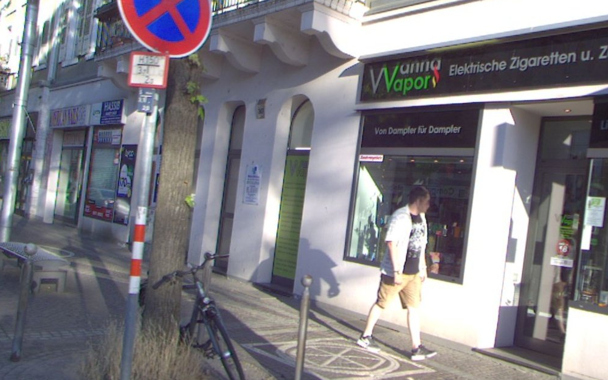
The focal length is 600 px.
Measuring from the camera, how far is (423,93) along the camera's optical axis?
8.10m

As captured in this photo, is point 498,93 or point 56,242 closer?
point 498,93

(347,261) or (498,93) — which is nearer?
(498,93)

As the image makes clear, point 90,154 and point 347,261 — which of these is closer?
point 347,261

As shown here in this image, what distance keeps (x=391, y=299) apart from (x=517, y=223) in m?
1.98

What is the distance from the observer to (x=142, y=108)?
50.8 feet

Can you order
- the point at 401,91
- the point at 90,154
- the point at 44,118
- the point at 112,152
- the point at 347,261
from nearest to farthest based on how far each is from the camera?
the point at 401,91
the point at 347,261
the point at 112,152
the point at 90,154
the point at 44,118

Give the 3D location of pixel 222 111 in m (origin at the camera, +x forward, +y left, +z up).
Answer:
(12.54, 1.62, 1.53)

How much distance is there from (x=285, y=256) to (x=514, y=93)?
515 cm

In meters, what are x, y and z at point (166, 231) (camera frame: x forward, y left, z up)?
(4.06, 0.90, -0.27)

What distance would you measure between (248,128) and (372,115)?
3299mm

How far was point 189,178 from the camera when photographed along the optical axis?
16.1 feet

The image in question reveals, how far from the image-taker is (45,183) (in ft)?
69.7

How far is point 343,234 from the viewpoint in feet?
30.2

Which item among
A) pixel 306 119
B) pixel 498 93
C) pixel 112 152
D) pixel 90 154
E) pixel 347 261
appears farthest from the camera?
pixel 90 154

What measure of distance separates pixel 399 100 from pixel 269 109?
3239mm

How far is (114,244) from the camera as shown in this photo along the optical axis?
52.3ft

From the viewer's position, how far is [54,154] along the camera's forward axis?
2104 cm

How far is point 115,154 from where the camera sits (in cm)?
1646

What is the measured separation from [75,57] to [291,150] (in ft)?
39.7

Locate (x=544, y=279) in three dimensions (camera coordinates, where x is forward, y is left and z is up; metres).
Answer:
(7.73, -3.22, -1.15)

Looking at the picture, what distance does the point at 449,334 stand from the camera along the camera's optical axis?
24.1 ft

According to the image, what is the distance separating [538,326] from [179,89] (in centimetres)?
568
